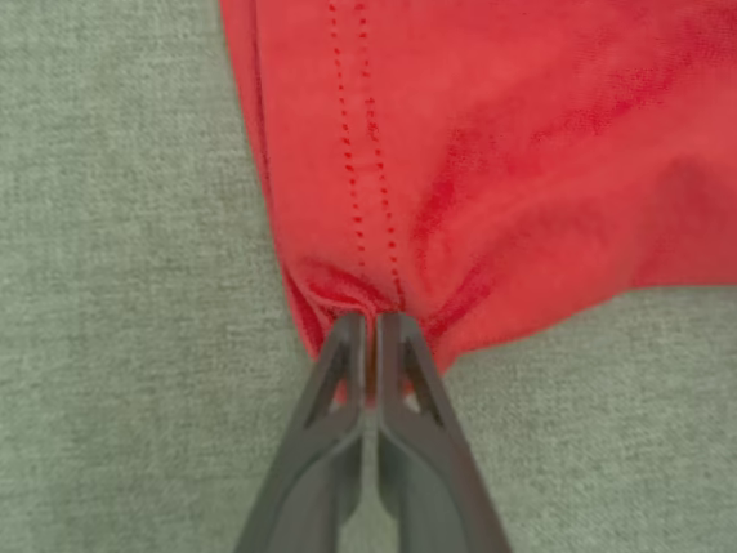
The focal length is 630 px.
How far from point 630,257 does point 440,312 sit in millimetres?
35

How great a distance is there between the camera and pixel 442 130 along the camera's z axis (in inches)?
4.39

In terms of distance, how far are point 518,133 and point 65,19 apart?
86 mm

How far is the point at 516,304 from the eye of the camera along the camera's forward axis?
0.353 feet

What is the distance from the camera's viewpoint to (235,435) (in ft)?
0.335

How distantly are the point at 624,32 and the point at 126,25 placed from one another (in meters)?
0.093

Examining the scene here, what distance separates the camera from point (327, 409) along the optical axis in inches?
3.27

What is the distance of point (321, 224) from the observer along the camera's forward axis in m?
0.107

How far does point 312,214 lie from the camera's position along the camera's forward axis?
0.353ft

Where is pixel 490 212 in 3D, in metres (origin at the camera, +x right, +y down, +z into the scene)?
(0.021, -0.011, 0.109)

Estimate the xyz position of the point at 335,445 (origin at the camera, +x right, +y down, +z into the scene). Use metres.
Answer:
(-0.004, 0.020, 0.075)

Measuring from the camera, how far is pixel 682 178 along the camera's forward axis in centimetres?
10.9

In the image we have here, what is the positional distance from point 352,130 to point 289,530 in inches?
2.74

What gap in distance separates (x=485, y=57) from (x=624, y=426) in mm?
72

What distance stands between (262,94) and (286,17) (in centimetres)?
1.5

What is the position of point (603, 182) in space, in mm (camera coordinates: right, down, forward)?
(41, -16, 109)

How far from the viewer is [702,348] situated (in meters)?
0.117

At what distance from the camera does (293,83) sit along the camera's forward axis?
0.113 m
